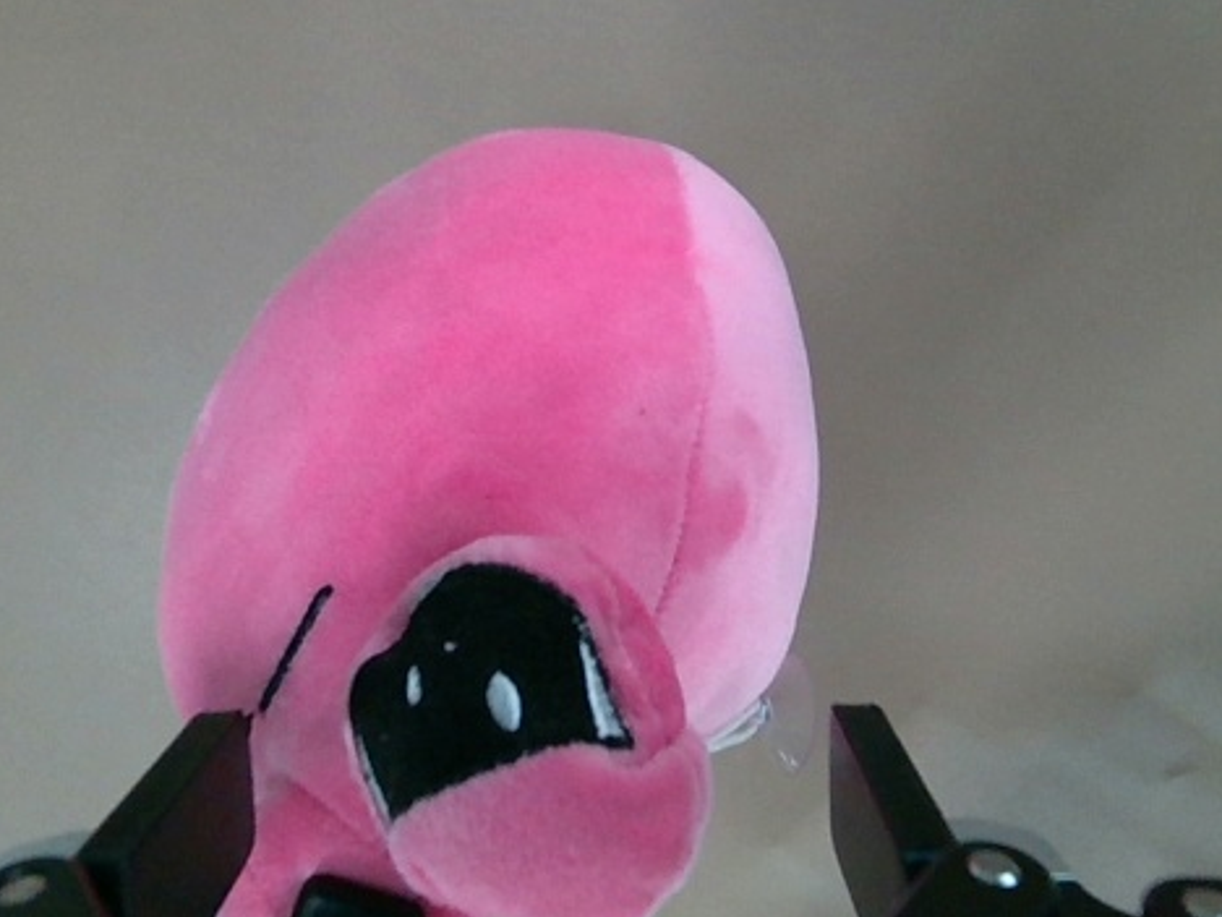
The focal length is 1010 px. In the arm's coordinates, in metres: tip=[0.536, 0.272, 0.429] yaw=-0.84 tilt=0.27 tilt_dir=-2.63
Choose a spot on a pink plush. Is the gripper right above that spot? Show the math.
Pink plush: at (492, 508)
Spot straight below the gripper: (540, 724)
Offset right in the image ≈ -0.009 m
Offset up in the image ≈ 0.029 m
Image right, in the arm's axes = (cos(yaw), sin(yaw)) = (cos(-0.84), sin(-0.84)) = (0.667, -0.745)
Image up, in the arm's axes = (-sin(yaw), cos(yaw)) = (0.745, 0.667)
Move = offset right × image right + offset up × image up = -0.009 × (0.667, -0.745) + 0.029 × (0.745, 0.667) = (0.016, 0.026) m
New position = tip + move = (0.536, 0.272) + (0.016, 0.026) = (0.552, 0.298) m
Distance to move = √(0.016² + 0.026²) = 0.031 m
Lined up (within 0.02 m)? 0.031 ≥ 0.02, so no
